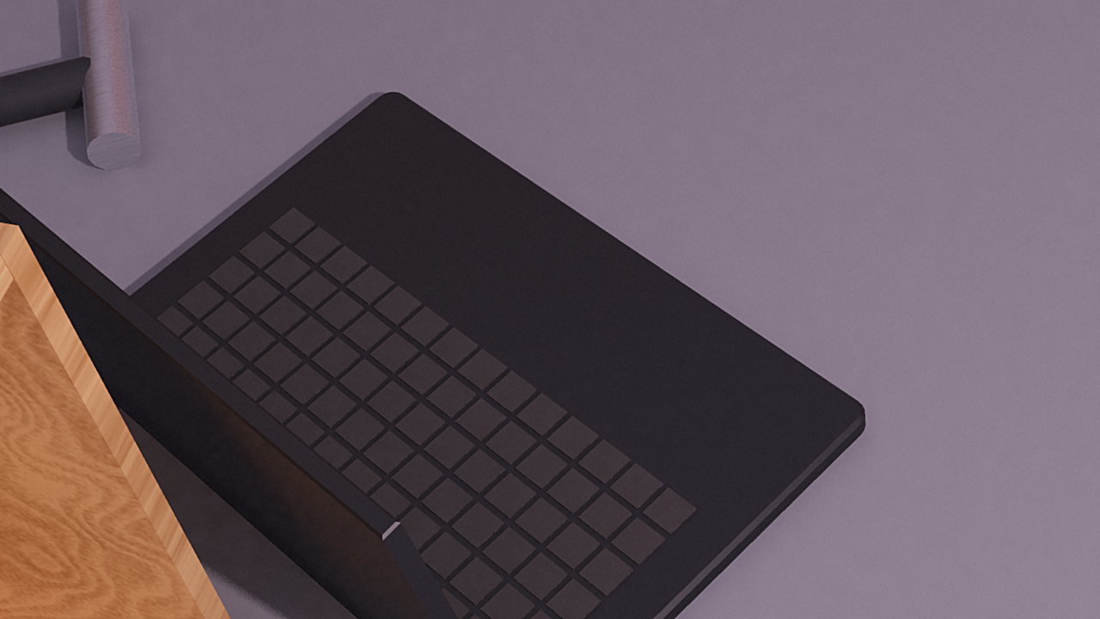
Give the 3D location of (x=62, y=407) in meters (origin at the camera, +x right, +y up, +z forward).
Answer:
(-0.164, -0.033, 0.697)

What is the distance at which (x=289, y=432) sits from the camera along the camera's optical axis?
2.220 feet

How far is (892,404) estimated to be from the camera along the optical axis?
34.98 inches

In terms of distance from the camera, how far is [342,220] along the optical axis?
983mm

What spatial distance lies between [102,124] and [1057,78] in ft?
1.528

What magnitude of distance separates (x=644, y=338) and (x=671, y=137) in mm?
130

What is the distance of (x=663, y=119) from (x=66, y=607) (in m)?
0.370

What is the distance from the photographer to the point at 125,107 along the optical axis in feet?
3.403

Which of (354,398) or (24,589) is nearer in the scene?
(24,589)

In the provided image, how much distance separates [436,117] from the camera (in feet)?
3.337

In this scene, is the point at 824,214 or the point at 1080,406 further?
the point at 824,214

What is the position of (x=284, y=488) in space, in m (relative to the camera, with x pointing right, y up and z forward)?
(-0.093, -0.063, 0.729)

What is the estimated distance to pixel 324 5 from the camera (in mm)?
1094

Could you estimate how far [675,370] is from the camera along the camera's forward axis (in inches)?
35.48

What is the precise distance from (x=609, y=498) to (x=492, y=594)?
64 mm

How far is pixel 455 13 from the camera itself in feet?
3.529

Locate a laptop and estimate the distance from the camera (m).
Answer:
[455,386], 0.912 m

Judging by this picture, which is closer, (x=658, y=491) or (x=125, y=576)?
(x=125, y=576)
